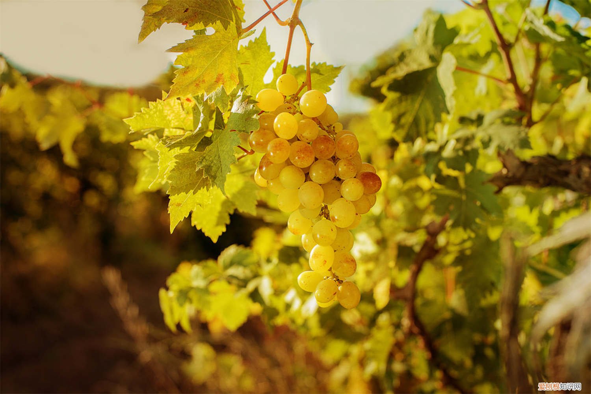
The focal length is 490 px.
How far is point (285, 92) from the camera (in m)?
0.379
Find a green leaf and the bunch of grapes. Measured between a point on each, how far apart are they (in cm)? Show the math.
Green leaf: pixel (206, 63), depth: about 37.1 cm
Bunch of grapes: pixel (314, 184), depth: about 37.1 cm
Offset in the image plane: about 12.3 cm
Depth offset = 37.1 - 37.1 = 0.0 cm
Total distance = sqrt(offset in the image plane^2 + depth offset^2) = sqrt(12.3^2 + 0.0^2) = 12.3 cm
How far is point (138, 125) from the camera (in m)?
0.426
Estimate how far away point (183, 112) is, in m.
0.433
